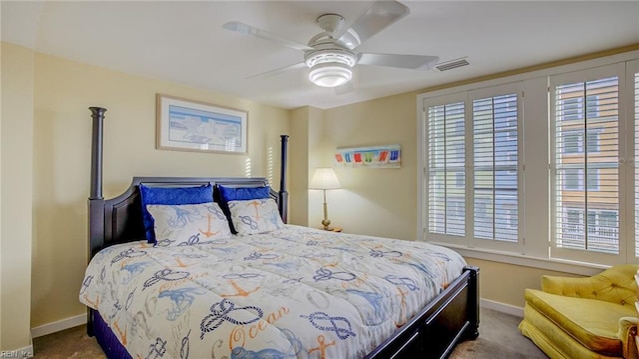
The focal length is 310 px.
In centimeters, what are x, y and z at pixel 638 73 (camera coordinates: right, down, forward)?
(247, -82, 239)

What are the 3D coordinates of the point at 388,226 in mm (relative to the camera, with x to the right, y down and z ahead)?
(864, 585, 3852)

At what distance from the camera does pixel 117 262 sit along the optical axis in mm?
2055

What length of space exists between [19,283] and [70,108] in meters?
1.44

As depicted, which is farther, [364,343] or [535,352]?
[535,352]

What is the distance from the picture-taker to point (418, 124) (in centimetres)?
357

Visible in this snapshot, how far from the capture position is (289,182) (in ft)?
14.9

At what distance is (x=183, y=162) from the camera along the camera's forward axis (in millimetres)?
3389

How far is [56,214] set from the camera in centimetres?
261

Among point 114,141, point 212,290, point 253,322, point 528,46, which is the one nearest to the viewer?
point 253,322

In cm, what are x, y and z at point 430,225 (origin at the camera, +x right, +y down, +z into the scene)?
(125, 52, 348)

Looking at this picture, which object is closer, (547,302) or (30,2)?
(30,2)

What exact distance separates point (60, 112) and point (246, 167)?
1.89 metres

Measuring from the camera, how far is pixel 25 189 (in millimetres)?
2234

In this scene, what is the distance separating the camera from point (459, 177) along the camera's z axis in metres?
3.28

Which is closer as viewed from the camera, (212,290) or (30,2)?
(212,290)

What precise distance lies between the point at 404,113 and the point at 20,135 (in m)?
3.53

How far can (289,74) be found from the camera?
3.05 m

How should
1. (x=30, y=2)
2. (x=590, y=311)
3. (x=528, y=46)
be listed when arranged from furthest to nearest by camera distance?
1. (x=528, y=46)
2. (x=590, y=311)
3. (x=30, y=2)

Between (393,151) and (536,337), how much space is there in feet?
7.24

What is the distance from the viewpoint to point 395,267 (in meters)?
1.82

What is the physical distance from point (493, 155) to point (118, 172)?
3.64m

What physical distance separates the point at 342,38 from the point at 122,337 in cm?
202
